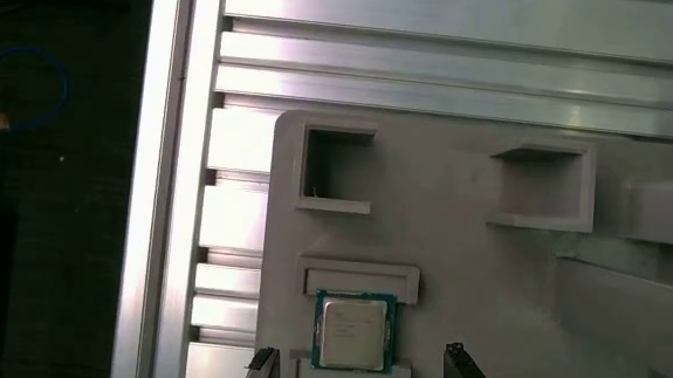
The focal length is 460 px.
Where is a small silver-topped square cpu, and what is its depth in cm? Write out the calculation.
Pixel: (352, 322)
Edges: (316, 329), (391, 334)
Span in pixels = √((391 − 316)² + (334 − 329)²) = 75 px
True span ≈ 3.5 cm
Distance from the camera = focal length × true span ÷ span in pixels = 460 × 3.5 ÷ 75 = 21.5 cm
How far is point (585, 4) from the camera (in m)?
0.242
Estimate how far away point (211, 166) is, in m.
0.237
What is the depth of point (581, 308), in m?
0.203
